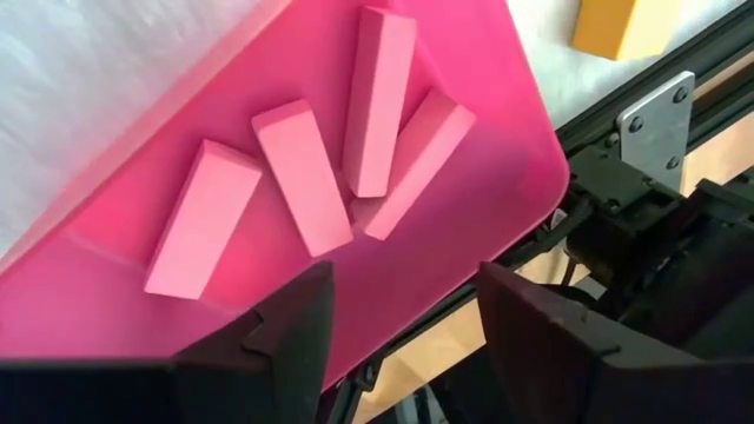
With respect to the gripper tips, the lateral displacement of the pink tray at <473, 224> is 3.5 cm right.
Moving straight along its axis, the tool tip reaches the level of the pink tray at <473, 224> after 7.3 cm.
